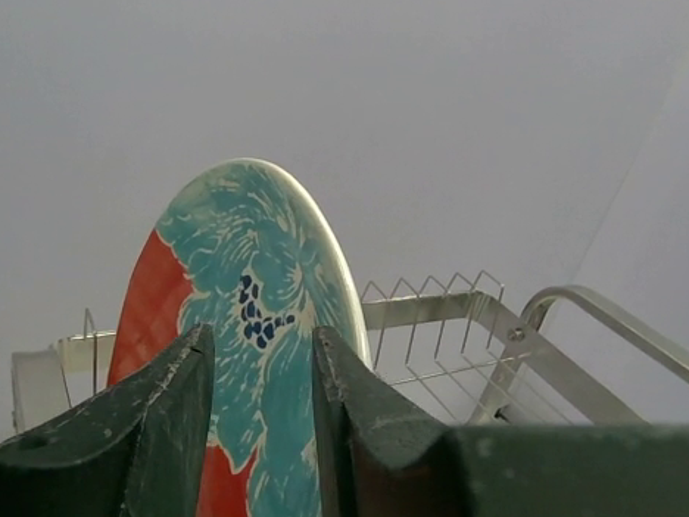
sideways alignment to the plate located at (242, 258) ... left 12 mm
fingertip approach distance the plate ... 82 mm
